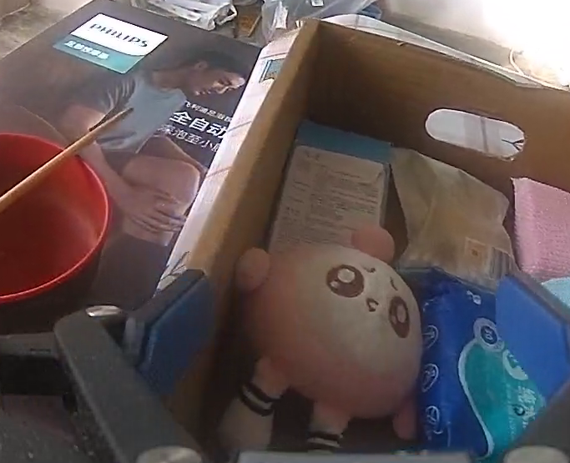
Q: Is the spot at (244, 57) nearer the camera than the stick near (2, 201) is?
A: no
